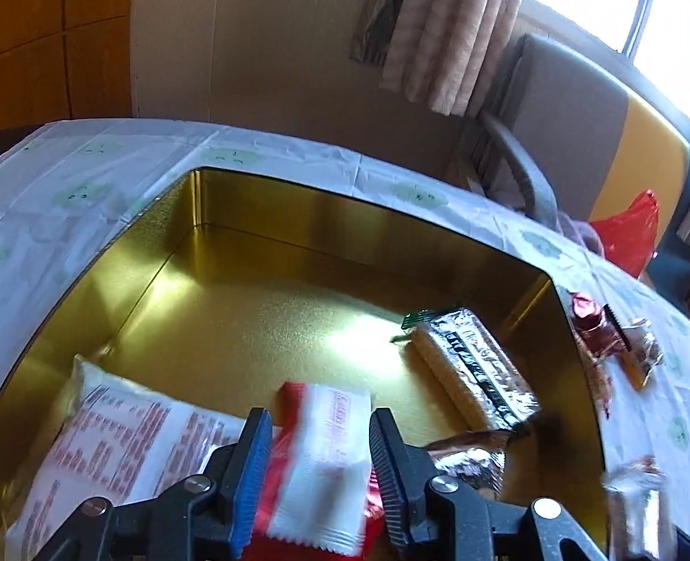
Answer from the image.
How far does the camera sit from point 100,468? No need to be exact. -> 78 mm
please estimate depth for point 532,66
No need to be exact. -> 786 mm
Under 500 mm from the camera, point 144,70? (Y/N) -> N
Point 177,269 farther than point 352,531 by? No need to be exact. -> 121 mm
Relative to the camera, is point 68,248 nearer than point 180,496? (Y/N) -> N
